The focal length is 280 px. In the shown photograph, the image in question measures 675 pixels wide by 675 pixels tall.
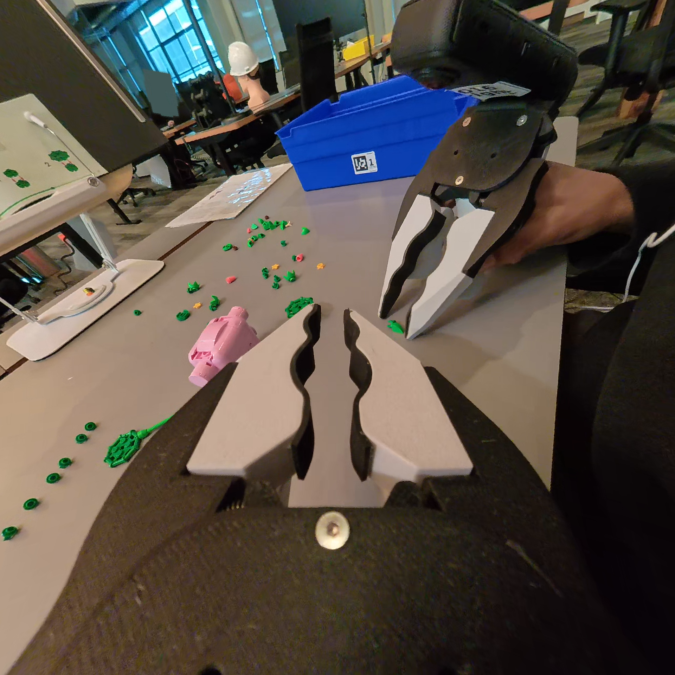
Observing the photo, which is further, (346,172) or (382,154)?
(346,172)

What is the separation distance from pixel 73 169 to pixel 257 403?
0.484 meters

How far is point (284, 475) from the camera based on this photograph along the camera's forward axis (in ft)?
0.233

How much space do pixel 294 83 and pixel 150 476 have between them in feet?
16.061

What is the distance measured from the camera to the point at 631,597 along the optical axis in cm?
10.6

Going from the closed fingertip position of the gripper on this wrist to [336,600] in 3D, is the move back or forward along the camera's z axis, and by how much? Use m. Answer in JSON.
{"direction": "back", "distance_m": 0.110}

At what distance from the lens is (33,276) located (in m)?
3.221

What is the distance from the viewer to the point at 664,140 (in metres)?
1.415

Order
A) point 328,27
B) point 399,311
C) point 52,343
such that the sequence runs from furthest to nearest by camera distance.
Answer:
point 328,27 > point 52,343 > point 399,311

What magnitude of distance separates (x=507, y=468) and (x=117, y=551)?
0.080m

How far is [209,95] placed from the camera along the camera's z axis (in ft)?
6.771

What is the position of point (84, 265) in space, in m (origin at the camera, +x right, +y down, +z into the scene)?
(-1.745, -0.495, 1.950)

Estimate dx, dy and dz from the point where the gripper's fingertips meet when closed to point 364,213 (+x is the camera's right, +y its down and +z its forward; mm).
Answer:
(39, -164, 256)

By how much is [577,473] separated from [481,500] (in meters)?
0.127

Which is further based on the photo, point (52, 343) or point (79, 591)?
point (52, 343)

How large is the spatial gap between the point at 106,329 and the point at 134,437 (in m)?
0.231

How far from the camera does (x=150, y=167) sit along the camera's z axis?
4281mm

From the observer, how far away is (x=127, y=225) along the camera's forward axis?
3.736 meters

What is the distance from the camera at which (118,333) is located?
0.369m

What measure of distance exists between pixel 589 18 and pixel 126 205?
289.92 inches

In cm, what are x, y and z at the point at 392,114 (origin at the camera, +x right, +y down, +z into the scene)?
(7.7, -30.9, 39.1)

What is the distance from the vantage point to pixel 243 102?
2.755 m

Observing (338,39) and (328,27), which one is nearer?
(328,27)

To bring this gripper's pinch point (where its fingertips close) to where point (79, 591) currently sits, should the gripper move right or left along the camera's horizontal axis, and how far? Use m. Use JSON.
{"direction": "left", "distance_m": 0.042}

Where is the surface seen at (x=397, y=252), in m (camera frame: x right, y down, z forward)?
(0.049, -0.070, 0.233)

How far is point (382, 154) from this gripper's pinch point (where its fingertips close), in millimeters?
400

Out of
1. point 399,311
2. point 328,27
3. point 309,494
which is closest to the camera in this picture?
point 309,494
